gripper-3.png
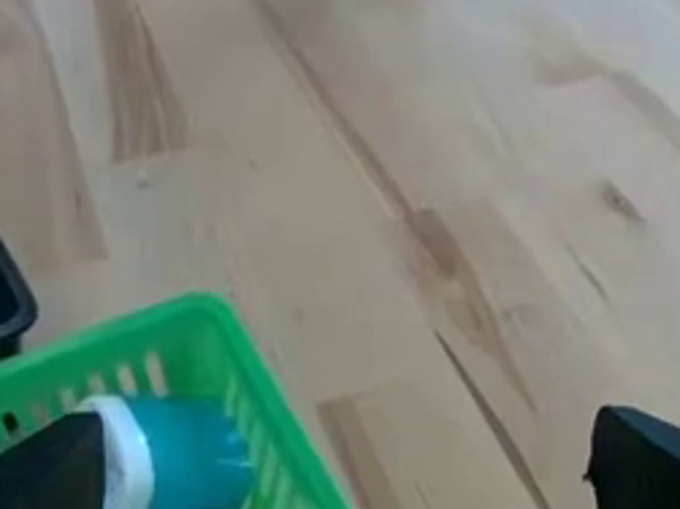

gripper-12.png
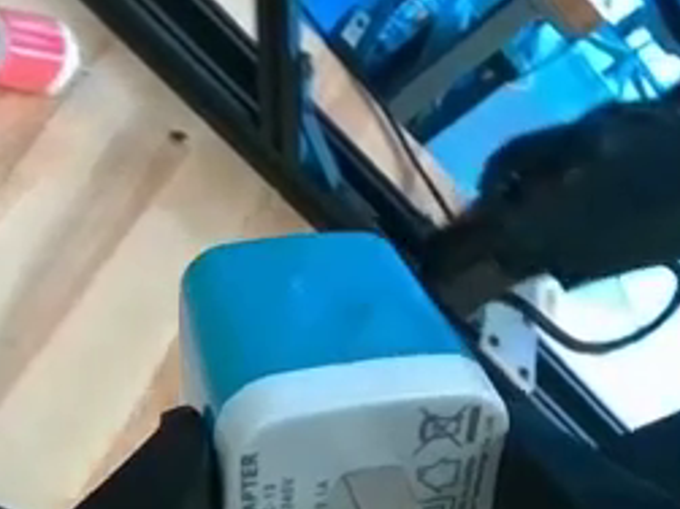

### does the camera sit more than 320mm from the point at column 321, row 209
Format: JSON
{"answer": true}

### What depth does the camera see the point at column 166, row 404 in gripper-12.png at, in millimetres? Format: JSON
{"answer_mm": 371}

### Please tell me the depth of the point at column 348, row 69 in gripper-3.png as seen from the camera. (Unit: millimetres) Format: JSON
{"answer_mm": 370}

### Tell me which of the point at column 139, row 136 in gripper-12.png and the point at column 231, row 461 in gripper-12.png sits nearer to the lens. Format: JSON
{"answer": "point at column 231, row 461 in gripper-12.png"}

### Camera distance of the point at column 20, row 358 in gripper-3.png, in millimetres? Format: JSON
{"answer_mm": 191}

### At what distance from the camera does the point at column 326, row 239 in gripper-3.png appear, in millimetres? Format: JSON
{"answer_mm": 300}

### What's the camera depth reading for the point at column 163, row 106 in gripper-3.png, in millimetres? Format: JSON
{"answer_mm": 353}

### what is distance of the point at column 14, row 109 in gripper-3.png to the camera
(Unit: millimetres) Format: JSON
{"answer_mm": 351}

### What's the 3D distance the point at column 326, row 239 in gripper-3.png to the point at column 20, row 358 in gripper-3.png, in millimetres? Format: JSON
{"answer_mm": 130}

